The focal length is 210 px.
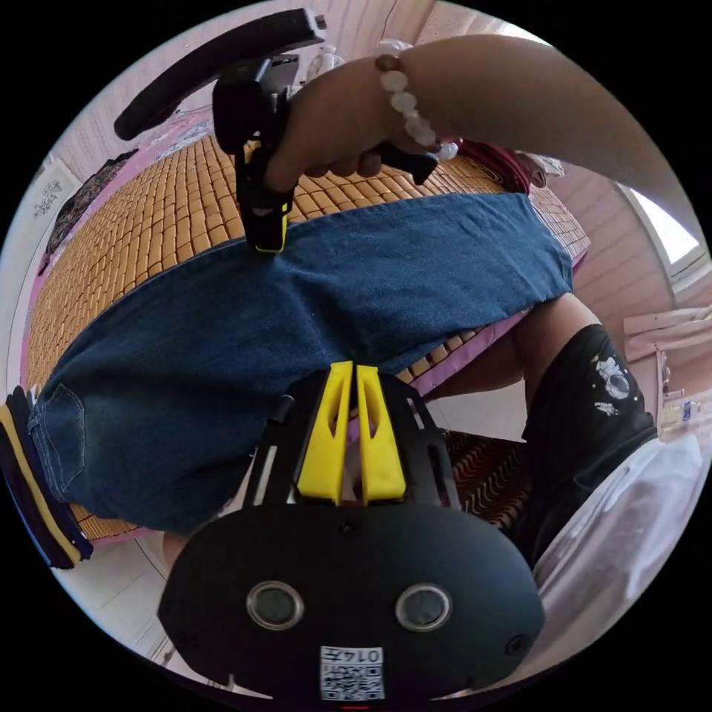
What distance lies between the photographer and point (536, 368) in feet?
1.106

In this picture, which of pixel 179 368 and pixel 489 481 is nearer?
pixel 179 368

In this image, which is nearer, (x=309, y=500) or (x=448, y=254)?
(x=309, y=500)

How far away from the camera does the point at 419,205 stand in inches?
11.00

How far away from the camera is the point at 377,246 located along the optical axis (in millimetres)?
247

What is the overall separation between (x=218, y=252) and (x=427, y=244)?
286mm

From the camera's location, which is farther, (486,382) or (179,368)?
(486,382)

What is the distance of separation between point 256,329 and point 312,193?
262 millimetres

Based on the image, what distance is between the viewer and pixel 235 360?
0.194 meters

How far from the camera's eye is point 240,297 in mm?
207

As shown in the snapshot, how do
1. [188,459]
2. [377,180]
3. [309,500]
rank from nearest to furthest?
[309,500] → [188,459] → [377,180]

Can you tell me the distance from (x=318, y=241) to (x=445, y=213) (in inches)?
8.84

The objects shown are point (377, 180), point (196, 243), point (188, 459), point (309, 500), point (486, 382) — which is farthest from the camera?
point (486, 382)

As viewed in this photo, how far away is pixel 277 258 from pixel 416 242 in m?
0.188

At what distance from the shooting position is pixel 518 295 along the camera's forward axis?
0.274 metres

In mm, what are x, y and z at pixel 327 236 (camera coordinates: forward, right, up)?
(242, -40, 164)

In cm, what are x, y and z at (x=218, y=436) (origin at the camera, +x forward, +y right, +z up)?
(17.8, -14.3, -7.5)

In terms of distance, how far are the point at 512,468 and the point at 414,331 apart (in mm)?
345

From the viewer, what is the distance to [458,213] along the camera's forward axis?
290 millimetres

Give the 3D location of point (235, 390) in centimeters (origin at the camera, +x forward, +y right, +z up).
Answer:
(19.0, -12.4, -2.8)

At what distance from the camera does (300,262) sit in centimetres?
22.7

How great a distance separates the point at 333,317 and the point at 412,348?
0.093 m

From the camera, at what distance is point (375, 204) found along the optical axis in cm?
28.8
